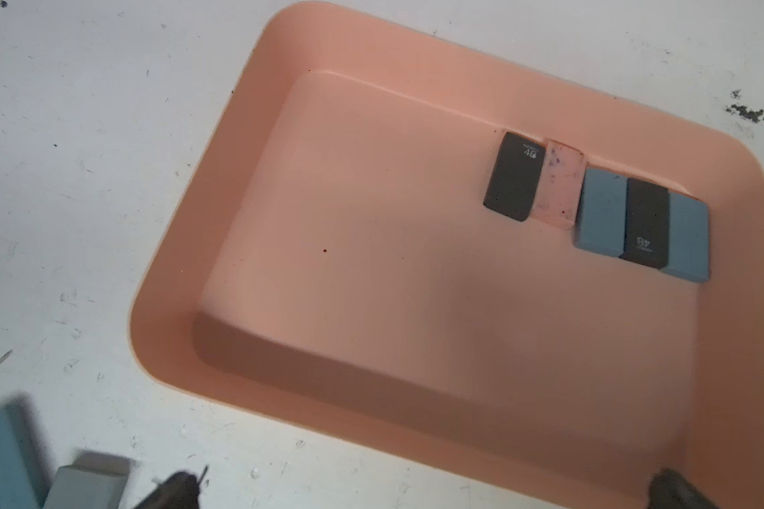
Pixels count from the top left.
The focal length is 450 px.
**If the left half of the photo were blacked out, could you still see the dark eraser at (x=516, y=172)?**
Yes

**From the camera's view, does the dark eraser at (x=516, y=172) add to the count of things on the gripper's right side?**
Yes

